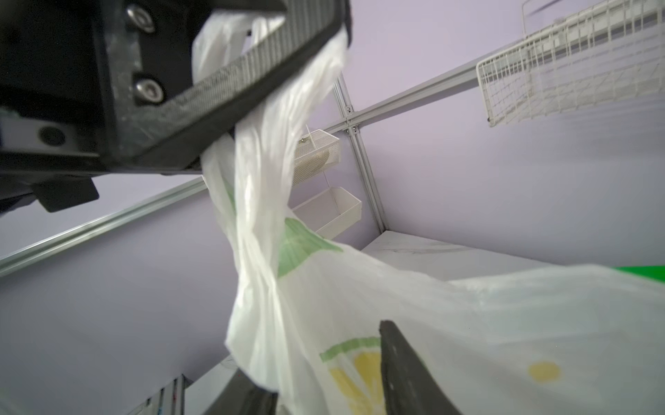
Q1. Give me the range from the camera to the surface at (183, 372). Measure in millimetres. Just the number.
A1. 584

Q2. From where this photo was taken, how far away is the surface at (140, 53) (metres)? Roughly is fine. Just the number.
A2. 0.07

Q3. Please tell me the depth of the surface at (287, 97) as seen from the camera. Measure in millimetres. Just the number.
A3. 71

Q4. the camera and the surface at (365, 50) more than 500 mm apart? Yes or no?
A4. Yes

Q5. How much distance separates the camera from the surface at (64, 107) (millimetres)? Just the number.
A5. 74

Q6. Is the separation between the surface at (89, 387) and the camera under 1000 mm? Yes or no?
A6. Yes

